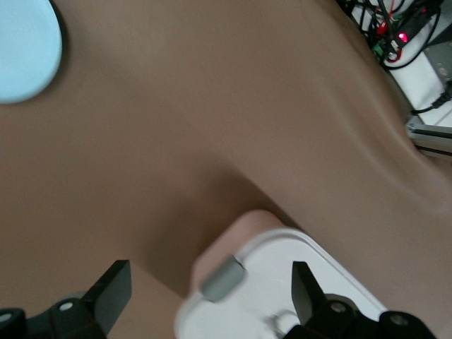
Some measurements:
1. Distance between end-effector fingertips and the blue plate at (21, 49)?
436 millimetres
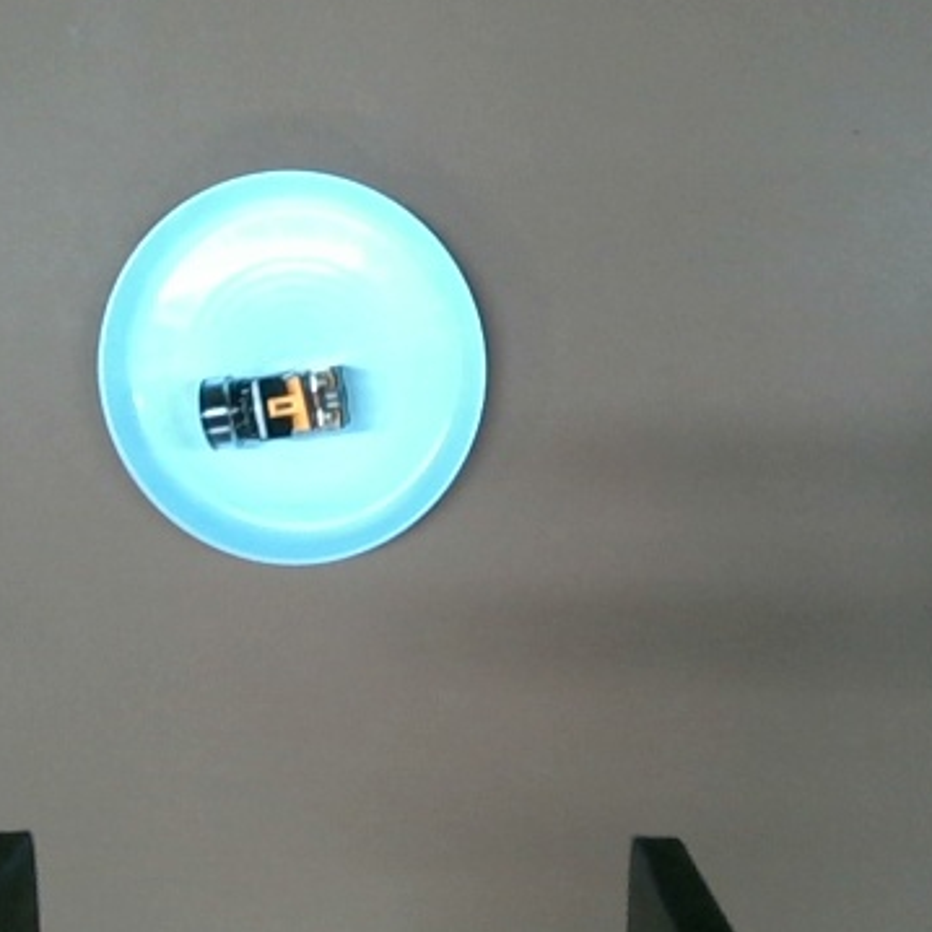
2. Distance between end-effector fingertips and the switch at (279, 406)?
323 millimetres
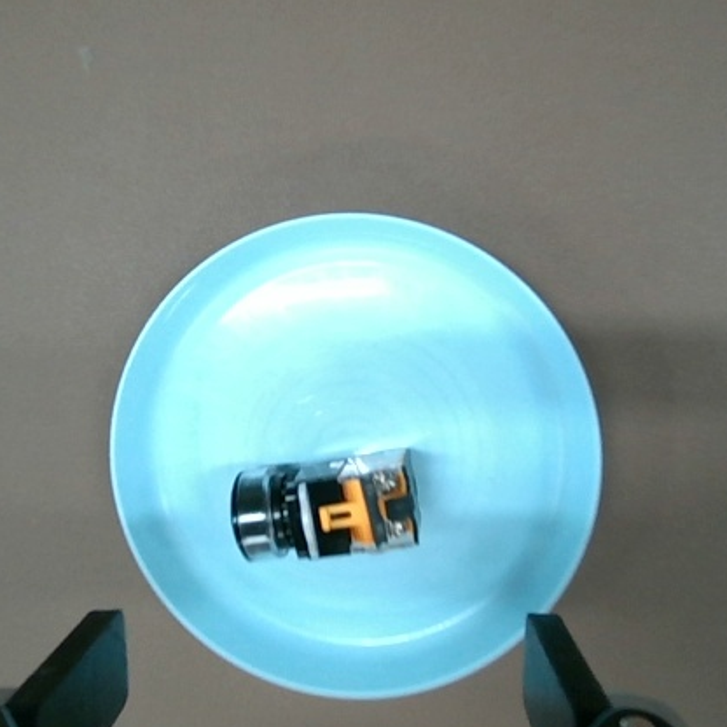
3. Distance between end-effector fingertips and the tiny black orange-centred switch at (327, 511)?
79 millimetres
